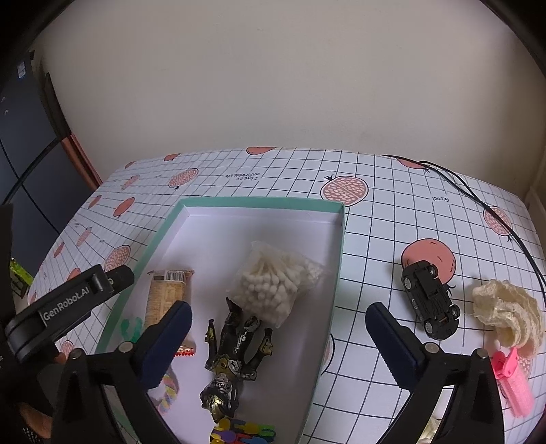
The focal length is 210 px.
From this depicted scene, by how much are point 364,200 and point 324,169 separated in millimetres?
93

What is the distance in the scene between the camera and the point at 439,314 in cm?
12.0

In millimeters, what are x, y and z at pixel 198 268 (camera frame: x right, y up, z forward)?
(-94, -43, 247)

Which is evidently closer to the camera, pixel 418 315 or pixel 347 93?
pixel 418 315

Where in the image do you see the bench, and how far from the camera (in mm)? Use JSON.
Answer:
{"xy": [392, 191], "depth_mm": 247}

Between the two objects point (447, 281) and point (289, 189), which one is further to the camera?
point (289, 189)

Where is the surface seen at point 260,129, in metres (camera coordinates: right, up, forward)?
(-0.032, 0.250, 0.457)

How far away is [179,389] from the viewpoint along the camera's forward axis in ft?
0.51

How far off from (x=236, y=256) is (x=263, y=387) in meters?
0.15

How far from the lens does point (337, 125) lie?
0.37 m

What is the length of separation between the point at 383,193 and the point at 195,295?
0.27m

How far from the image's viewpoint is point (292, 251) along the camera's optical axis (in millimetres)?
229

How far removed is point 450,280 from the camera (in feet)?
0.50

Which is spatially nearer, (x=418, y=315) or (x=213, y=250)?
(x=418, y=315)

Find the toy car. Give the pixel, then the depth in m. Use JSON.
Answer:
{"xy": [430, 301], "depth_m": 0.130}

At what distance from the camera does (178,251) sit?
0.920 ft

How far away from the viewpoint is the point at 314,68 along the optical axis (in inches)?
11.67

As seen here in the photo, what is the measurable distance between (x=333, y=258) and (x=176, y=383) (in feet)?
0.70

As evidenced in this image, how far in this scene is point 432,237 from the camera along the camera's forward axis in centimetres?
18.9
